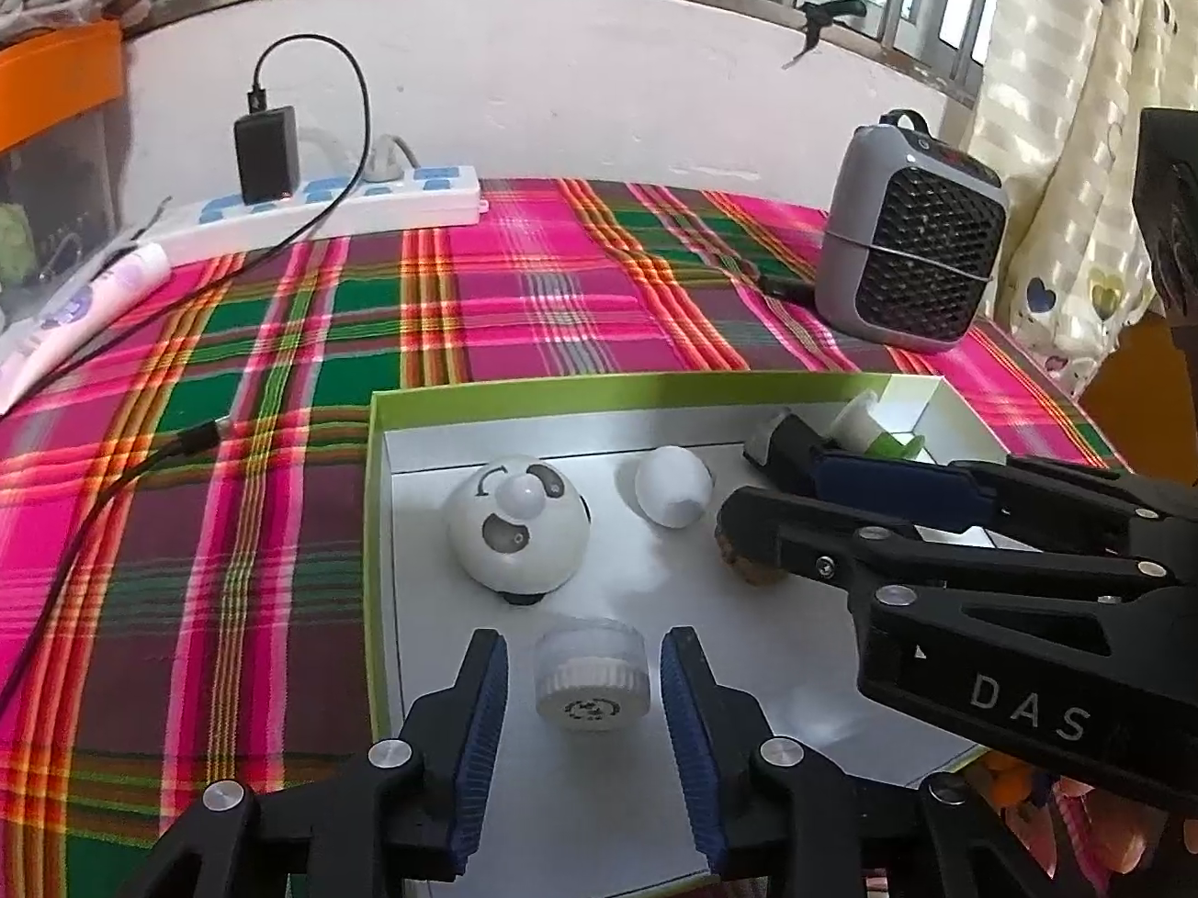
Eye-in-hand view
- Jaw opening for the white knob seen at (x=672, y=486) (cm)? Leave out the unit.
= 2.5
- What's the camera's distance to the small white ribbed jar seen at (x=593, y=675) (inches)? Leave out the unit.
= 4.7
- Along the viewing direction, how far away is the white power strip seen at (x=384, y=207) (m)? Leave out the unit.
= 0.323
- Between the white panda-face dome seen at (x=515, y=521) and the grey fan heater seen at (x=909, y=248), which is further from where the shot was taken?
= grey fan heater
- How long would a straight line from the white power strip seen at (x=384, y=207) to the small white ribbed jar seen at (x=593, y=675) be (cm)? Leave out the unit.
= 33.6
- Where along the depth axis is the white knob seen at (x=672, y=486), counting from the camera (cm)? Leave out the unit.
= 17.2
